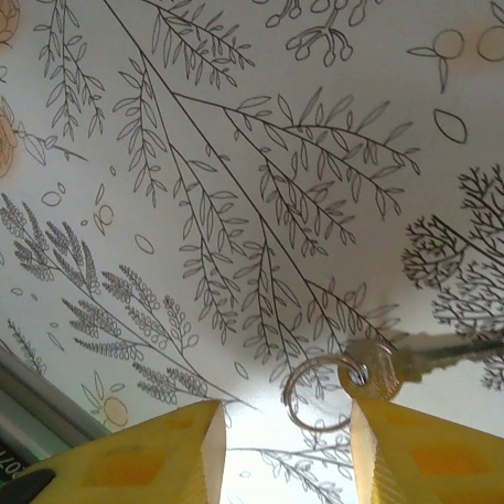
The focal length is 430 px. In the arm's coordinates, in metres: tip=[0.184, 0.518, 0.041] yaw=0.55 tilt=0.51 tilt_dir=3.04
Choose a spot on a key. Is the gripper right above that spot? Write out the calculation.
Key: pixel (413, 358)
Spot straight below the gripper: (323, 379)
Offset right in the picture ≈ 0.023 m
Offset up in the picture ≈ 0.009 m
Picture right, in the arm's axes = (cos(yaw), sin(yaw)) = (cos(0.55), sin(0.55)) = (0.853, 0.523)
Picture up, in the arm's axes = (-sin(yaw), cos(yaw)) = (-0.523, 0.853)
Move = offset right × picture right + offset up × picture up = 0.023 × (0.853, 0.523) + 0.009 × (-0.523, 0.853) = (0.015, 0.020) m
Goal = tip + move = (0.184, 0.518) + (0.015, 0.020) = (0.199, 0.538) m
Length of the move = √(0.015² + 0.020²) = 0.025 m
Lined up (within 0.02 m)? 0.025 ≥ 0.02, so no
